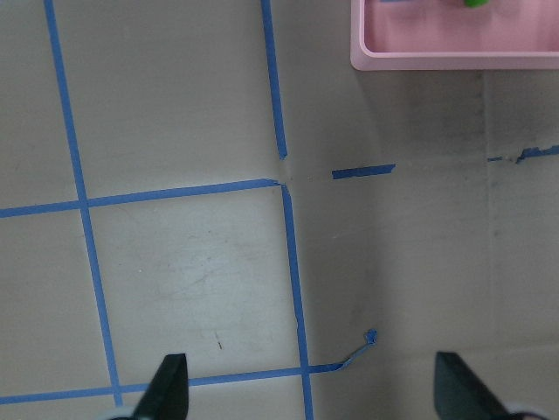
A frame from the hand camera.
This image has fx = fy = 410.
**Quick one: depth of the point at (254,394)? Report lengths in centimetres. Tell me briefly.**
Around 49.3 cm.

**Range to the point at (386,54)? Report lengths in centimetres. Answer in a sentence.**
It's about 35.8 cm away.

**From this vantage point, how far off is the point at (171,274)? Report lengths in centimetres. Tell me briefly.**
47.7 cm or so.

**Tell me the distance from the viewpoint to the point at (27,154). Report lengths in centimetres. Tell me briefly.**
About 45.6 cm from the camera.

